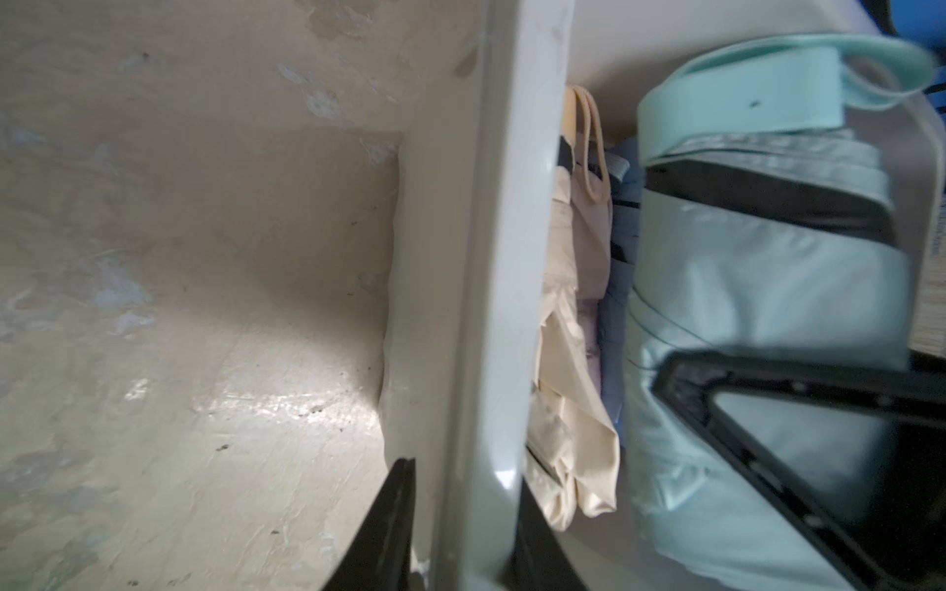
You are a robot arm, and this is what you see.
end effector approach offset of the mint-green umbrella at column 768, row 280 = 2.4 centimeters
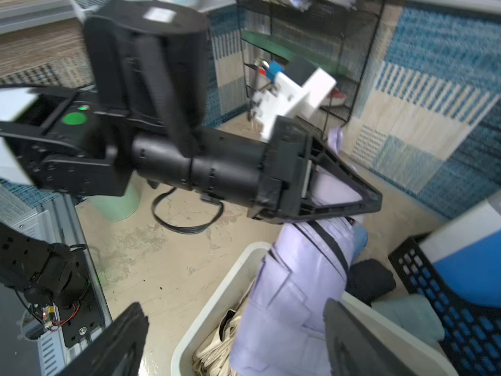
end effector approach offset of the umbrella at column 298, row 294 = 5.6 centimeters
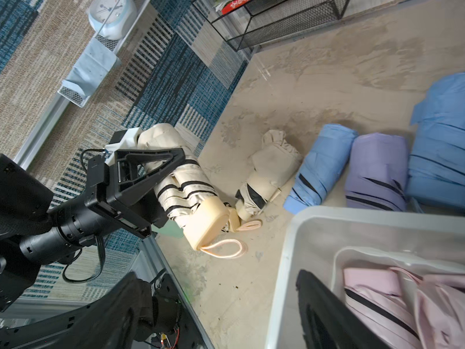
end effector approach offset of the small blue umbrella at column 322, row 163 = 23.6 centimeters
